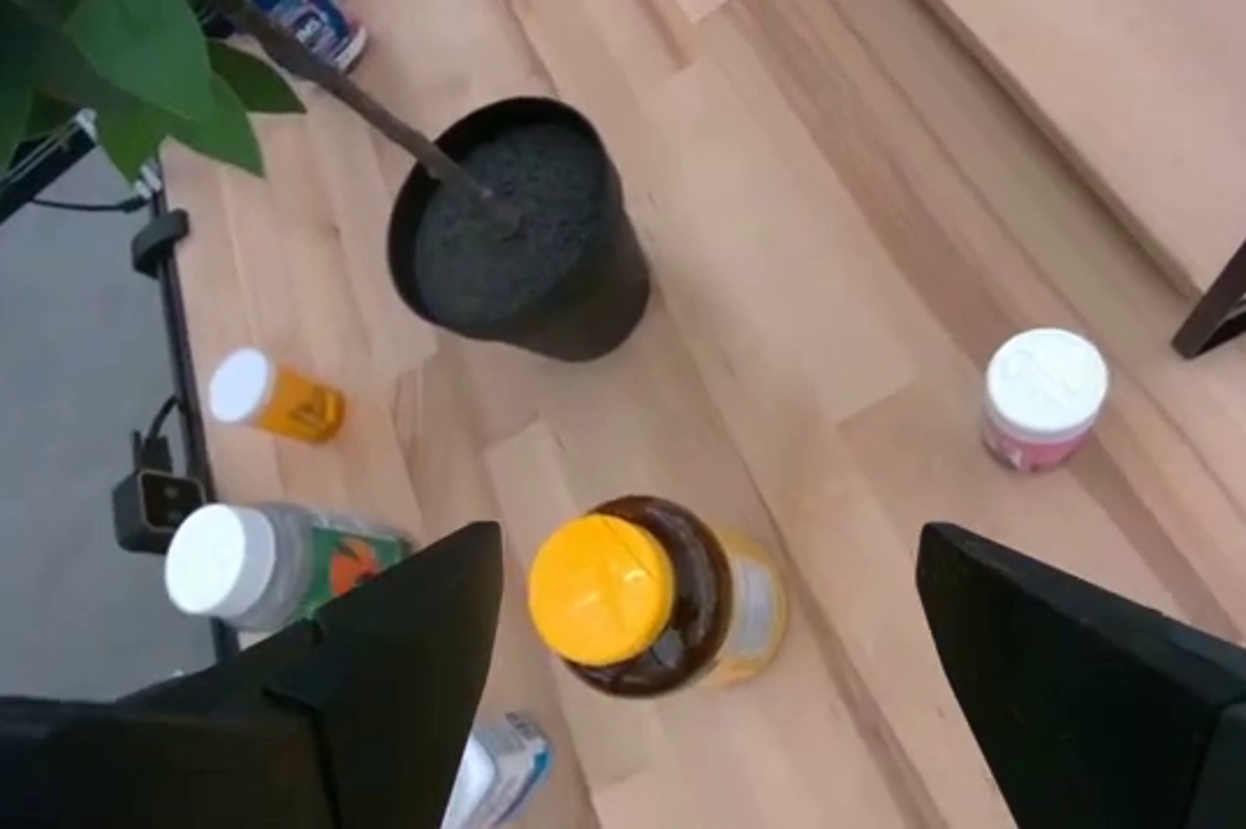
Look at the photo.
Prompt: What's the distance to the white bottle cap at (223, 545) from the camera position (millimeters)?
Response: ~337mm

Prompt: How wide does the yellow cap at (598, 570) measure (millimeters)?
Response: ~48mm

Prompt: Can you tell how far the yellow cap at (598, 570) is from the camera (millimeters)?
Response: ~240mm

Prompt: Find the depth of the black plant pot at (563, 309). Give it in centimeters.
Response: ~34.4cm

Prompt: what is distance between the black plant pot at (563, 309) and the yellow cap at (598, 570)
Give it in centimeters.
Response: ~14.5cm

